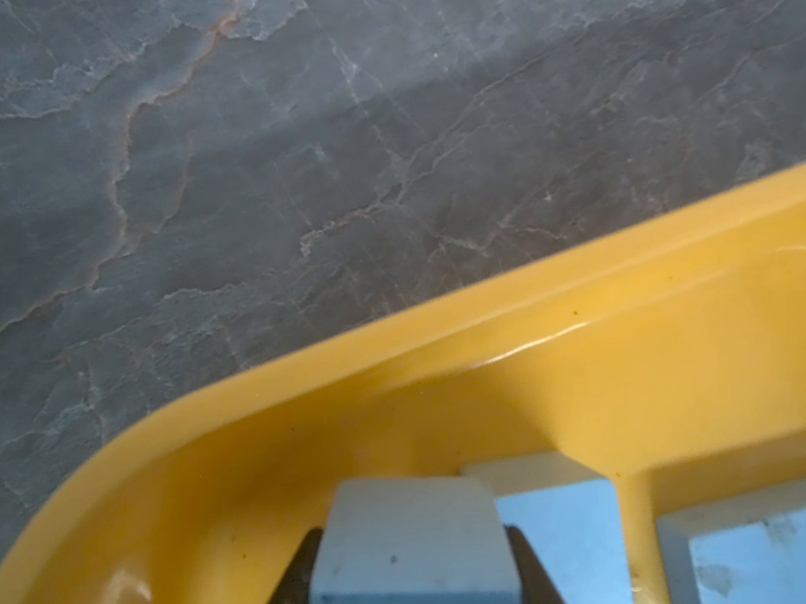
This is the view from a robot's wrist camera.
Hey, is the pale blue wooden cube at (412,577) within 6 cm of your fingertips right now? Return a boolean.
true

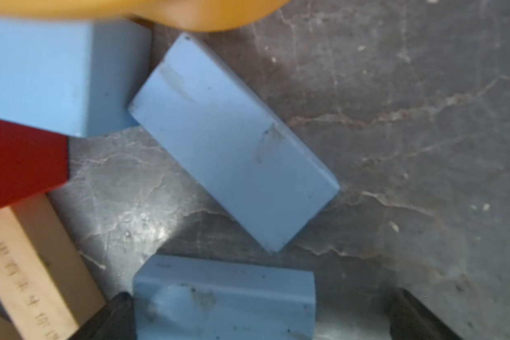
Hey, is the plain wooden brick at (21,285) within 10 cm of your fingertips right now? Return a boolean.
true

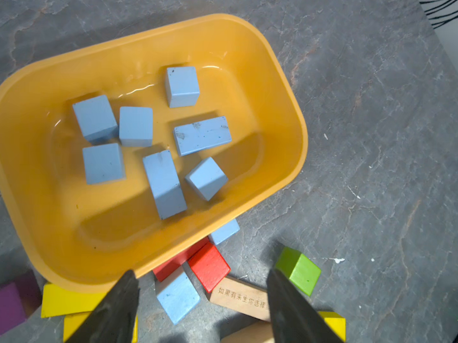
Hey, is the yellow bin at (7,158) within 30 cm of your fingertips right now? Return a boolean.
true

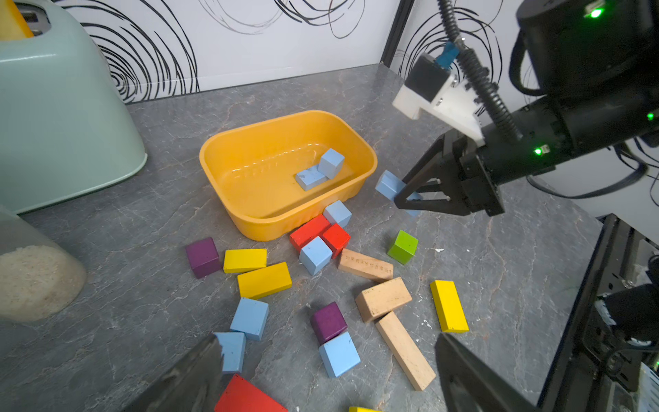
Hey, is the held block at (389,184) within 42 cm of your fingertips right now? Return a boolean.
true

